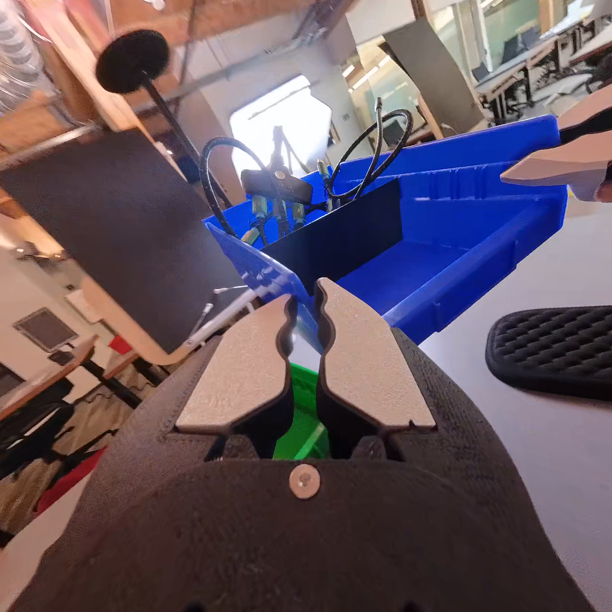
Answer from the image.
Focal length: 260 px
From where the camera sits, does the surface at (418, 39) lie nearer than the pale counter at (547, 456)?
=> Nope
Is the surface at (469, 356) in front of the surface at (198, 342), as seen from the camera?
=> Yep
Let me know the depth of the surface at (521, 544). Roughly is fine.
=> 45 mm
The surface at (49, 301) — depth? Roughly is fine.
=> 3564 mm
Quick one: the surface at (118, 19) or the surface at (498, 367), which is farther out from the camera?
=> The surface at (118, 19)
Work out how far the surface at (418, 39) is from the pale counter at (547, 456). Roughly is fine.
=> 1324 mm
